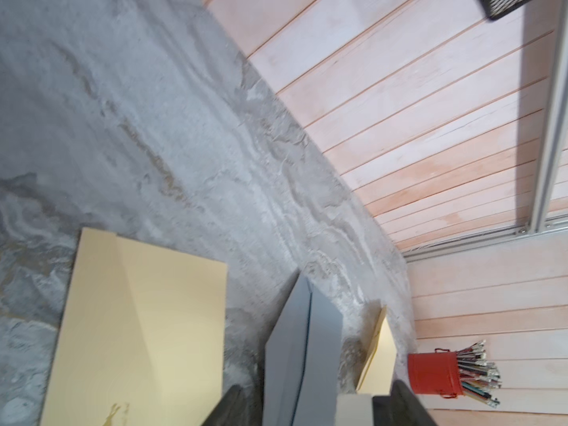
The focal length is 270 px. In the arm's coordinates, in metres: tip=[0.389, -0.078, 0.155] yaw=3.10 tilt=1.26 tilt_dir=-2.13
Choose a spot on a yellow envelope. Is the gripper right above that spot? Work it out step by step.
Yellow envelope: pixel (137, 369)
Where the gripper would land: (126, 396)
Error right in the image ≈ 0.001 m
Error up in the image ≈ 0.014 m
Image right, in the arm's axes = (cos(yaw), sin(yaw)) = (cos(3.10), sin(3.10)) = (-0.999, 0.042)
Image up, in the arm's axes = (-sin(yaw), cos(yaw)) = (-0.042, -0.999)
Move = error right · image right + error up · image up = 0.001 · (-0.999, 0.042) + 0.014 · (-0.042, -0.999) = (-0.002, -0.014) m
New position = tip + move = (0.389, -0.078) + (-0.002, -0.014) = (0.387, -0.092) m
Distance to move = √((-0.002)² + (-0.014)²) = 0.014 m
Lined up (within 0.02 m)? 0.014 < 0.02, so yes
